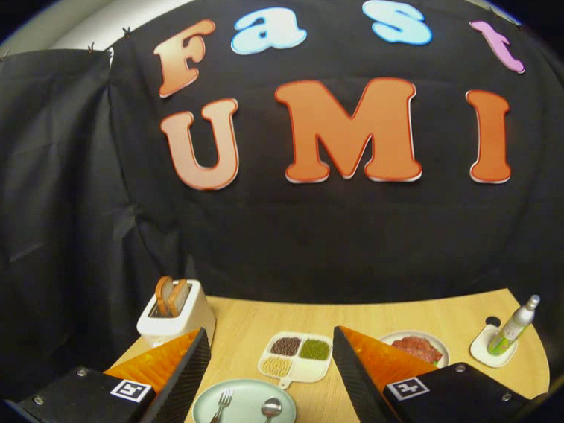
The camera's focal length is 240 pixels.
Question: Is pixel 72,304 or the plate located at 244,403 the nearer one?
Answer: The plate located at 244,403

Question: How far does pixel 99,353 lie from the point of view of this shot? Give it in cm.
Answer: 62.8cm

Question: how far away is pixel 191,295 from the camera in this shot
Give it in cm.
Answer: 50.8cm

